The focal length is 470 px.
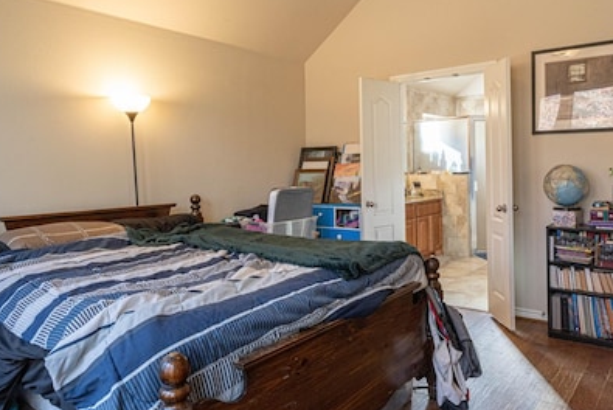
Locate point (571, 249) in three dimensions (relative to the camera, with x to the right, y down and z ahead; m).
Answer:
(1.95, 0.33, 3.19)

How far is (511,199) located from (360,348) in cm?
203

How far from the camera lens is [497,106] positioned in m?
3.48

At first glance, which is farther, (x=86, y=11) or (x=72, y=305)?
(x=86, y=11)

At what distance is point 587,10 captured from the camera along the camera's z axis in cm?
317

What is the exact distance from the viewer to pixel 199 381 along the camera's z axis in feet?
4.94

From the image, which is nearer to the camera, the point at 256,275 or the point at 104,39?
the point at 256,275

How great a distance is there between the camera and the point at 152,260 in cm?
265

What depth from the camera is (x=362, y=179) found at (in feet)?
13.7

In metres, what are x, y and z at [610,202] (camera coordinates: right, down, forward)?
(2.23, -0.01, 3.13)

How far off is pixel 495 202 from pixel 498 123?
0.63 m

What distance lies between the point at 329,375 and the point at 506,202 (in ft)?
7.28

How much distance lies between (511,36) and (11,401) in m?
3.90

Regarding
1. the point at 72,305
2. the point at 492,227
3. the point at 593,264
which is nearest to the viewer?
the point at 72,305

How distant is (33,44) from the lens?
10.8 feet

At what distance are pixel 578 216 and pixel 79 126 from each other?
12.0ft

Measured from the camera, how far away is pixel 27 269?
248 cm

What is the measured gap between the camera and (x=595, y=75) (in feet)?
10.4

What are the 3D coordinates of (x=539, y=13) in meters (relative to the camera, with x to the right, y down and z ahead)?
(1.86, -1.53, 3.40)

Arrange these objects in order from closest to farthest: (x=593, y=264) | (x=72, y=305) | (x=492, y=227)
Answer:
(x=72, y=305) < (x=593, y=264) < (x=492, y=227)

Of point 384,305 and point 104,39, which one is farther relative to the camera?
point 104,39

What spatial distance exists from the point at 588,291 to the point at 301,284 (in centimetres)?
235

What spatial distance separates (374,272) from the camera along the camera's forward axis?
86.8 inches
